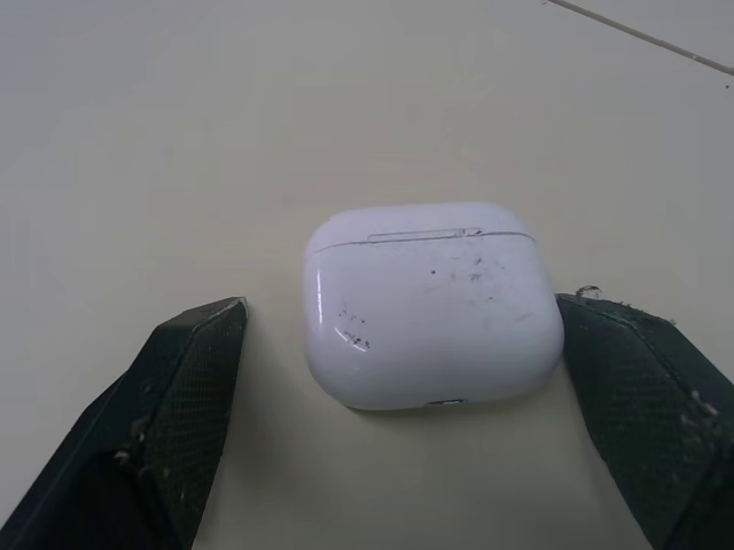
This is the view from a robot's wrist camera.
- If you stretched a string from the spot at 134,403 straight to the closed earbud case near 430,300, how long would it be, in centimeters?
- 4.9 centimeters
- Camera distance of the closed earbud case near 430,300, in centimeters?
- Estimated at 8.1 centimeters.
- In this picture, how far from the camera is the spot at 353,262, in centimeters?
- Somewhere near 8.6 centimeters.
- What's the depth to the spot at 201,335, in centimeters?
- Roughly 7.4 centimeters.
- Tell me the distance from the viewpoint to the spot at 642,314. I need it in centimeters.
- That's 7.4 centimeters.
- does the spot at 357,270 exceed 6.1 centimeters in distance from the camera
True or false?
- True.
